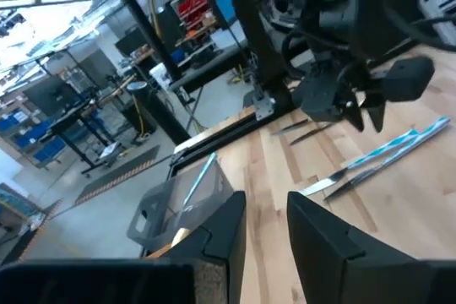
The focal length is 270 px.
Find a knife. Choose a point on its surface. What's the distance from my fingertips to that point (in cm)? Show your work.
Where the fingertips would meet: at (267, 202), depth ≈ 11.0 cm
Knife: at (434, 129), depth ≈ 41.9 cm
Forward = object depth - fingertip depth = 41.9 - 11.0 = 30.9 cm
Right of the fingertips ≈ 28.7 cm
Down from the fingertips ≈ -5.8 cm
Distance = √(forward² + right² + down²) = √(30.9² + 28.7² + (-5.8)²) = 42.6 cm
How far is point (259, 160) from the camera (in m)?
0.632
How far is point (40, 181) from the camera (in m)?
5.175
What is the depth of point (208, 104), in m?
4.348
